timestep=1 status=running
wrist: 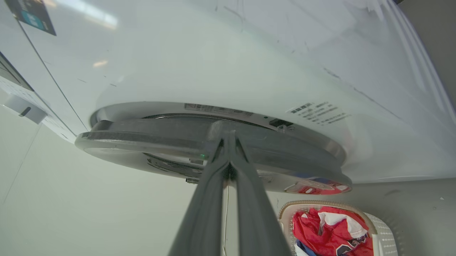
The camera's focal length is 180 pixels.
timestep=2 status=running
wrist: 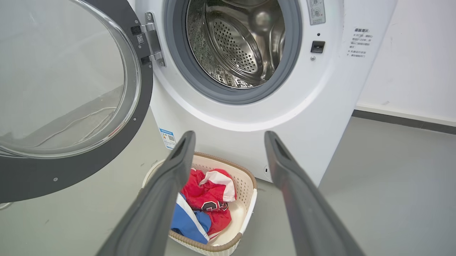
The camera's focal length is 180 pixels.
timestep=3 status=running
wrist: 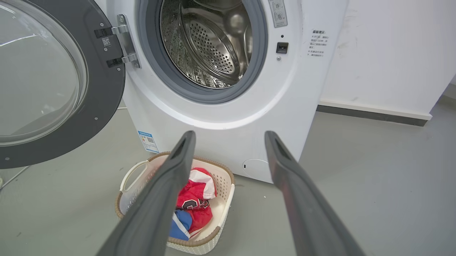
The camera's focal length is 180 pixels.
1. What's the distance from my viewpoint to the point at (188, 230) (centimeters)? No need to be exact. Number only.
49
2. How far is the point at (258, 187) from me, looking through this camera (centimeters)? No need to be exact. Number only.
65
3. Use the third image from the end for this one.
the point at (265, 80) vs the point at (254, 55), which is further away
point at (265, 80)
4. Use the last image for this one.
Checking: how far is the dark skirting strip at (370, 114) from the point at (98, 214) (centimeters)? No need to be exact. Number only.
132
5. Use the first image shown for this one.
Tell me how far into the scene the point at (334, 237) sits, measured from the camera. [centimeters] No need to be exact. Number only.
49
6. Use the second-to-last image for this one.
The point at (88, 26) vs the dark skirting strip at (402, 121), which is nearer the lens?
point at (88, 26)
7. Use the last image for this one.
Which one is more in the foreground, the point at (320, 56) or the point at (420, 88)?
point at (320, 56)
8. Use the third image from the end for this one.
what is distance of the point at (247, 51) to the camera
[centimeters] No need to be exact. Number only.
11
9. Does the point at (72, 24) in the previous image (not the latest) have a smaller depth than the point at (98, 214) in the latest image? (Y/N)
Y
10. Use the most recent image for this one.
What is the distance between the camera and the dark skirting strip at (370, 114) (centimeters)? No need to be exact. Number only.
93
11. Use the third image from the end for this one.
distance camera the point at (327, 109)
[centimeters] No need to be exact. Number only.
16
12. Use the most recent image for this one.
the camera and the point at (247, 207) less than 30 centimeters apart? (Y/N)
N
